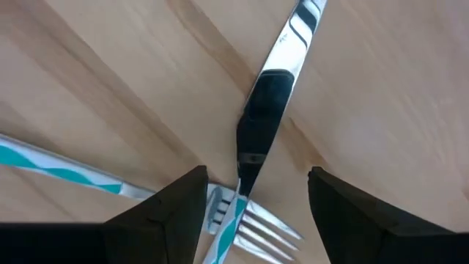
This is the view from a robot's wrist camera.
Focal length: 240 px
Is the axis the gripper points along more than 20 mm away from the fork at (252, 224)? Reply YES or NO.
YES
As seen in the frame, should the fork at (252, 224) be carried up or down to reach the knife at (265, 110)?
up
